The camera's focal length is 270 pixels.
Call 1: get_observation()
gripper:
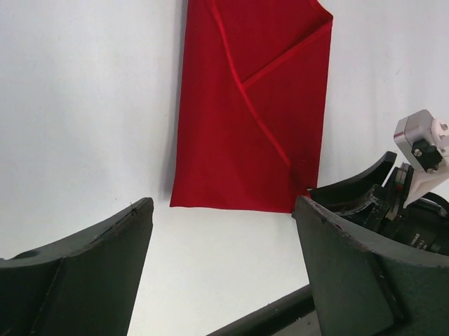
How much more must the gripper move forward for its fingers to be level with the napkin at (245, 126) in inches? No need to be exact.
6 in more.

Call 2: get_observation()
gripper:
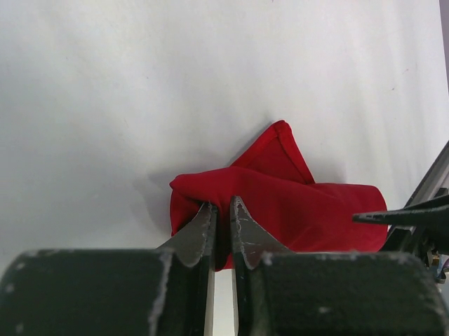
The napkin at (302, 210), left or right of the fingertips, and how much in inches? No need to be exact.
From here, 2 in right.

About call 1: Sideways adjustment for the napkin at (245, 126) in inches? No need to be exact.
For the napkin at (245, 126): 1 in right.

